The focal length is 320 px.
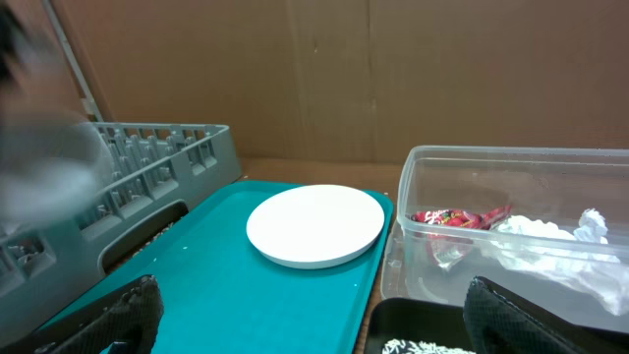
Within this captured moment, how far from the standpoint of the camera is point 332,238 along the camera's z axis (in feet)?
1.357

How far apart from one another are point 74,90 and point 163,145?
0.461 meters

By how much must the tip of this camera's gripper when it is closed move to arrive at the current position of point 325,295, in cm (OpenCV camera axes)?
(1.5, 9.1, 24.0)

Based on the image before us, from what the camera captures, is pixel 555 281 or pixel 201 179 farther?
pixel 201 179

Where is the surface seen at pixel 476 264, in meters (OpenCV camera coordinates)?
(0.134, 0.072, 0.257)

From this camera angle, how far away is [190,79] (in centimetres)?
72.0

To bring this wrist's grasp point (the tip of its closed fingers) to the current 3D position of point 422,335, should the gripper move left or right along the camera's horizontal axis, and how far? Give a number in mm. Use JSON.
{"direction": "right", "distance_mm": 95}

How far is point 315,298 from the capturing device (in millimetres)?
334

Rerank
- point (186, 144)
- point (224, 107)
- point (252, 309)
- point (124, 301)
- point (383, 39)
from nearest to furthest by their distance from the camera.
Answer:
point (124, 301) < point (252, 309) < point (383, 39) < point (186, 144) < point (224, 107)

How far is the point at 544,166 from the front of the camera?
1.221ft

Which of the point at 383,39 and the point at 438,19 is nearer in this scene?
the point at 438,19

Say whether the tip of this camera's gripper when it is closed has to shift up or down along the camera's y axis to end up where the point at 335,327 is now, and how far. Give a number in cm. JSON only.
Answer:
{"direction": "down", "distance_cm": 10.8}

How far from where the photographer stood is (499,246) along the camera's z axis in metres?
0.240

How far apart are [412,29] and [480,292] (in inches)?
20.36

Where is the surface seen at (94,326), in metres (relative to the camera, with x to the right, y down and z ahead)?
(-0.046, 0.032, 0.067)

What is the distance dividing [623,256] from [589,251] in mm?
19

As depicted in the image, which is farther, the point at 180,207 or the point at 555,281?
the point at 180,207

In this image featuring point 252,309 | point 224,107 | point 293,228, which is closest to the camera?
point 252,309

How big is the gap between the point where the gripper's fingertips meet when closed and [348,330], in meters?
0.230

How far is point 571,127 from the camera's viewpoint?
49.3 centimetres

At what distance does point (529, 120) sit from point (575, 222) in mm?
195

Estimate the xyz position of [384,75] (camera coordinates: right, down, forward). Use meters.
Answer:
(0.129, -0.177, 0.560)

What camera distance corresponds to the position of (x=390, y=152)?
62.2 cm

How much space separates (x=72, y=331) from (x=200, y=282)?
1.098ft

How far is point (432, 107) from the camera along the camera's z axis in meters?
0.556

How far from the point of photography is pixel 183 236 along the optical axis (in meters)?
0.465
